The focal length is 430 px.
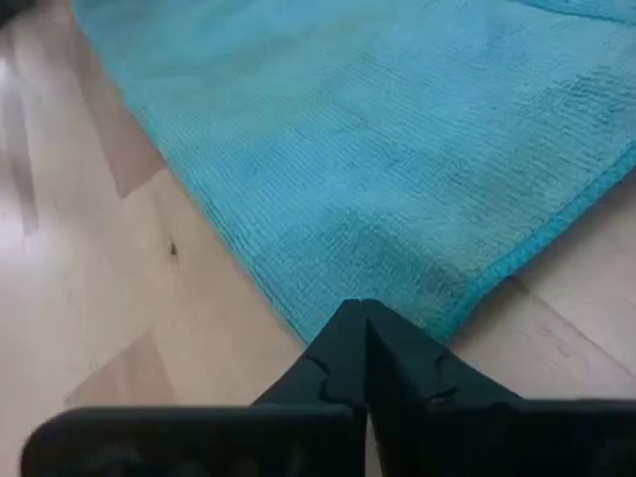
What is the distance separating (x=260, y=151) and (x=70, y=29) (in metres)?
0.243

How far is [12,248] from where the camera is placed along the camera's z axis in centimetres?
18.7

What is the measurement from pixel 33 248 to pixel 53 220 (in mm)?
14

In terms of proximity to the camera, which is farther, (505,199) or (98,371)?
(98,371)

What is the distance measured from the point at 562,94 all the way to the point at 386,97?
0.177 ft

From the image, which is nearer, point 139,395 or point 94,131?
point 139,395

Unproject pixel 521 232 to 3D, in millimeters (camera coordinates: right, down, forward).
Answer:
(49, -1, 104)

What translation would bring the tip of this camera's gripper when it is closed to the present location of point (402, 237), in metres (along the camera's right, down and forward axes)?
(0.012, -0.019, 0.006)

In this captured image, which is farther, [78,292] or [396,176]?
[78,292]

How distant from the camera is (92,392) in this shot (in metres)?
0.129

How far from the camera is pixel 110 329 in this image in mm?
140

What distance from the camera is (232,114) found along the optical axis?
0.177m

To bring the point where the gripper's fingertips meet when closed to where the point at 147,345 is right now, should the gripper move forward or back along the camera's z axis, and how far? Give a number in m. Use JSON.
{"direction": "forward", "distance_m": 0.022}

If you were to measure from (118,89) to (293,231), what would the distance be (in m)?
0.157

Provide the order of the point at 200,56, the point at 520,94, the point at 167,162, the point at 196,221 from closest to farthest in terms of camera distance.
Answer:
the point at 520,94 < the point at 196,221 < the point at 167,162 < the point at 200,56

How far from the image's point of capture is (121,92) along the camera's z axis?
0.224 meters

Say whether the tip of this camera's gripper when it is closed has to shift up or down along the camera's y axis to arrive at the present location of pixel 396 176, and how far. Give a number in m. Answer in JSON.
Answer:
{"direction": "up", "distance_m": 0.037}

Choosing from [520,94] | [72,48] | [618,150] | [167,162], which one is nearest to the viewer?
[618,150]

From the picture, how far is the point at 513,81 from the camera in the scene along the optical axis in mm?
130

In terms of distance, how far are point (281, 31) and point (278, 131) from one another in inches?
2.61

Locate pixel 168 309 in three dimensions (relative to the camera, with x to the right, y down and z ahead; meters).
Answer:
(-0.047, 0.022, 0.136)

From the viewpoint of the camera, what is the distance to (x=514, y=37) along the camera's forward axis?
0.140 m

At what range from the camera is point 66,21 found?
12.50 inches

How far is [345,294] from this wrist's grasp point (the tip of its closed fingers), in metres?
0.008

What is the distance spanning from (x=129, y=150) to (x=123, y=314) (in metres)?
0.085

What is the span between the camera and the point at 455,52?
14.7 cm

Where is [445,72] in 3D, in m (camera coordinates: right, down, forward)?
(0.043, -0.056, 0.144)
